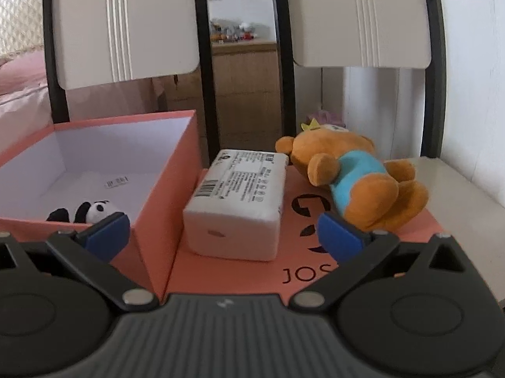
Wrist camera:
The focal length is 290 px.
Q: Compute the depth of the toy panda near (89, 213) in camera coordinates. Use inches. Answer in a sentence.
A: From where the picture was taken, the toy panda near (89, 213) is about 12.1 inches away.
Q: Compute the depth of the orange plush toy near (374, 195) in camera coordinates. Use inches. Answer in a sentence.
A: From where the picture was taken, the orange plush toy near (374, 195) is about 8.7 inches away.
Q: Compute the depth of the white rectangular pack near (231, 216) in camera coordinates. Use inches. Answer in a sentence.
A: From where the picture was taken, the white rectangular pack near (231, 216) is about 9.5 inches away.
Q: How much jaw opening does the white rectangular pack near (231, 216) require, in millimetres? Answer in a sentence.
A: A grasp on the white rectangular pack near (231, 216) requires a jaw opening of about 83 millimetres.
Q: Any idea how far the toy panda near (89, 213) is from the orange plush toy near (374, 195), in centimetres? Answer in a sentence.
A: In the real scene, the toy panda near (89, 213) and the orange plush toy near (374, 195) are separated by 30.0 centimetres, point to point.
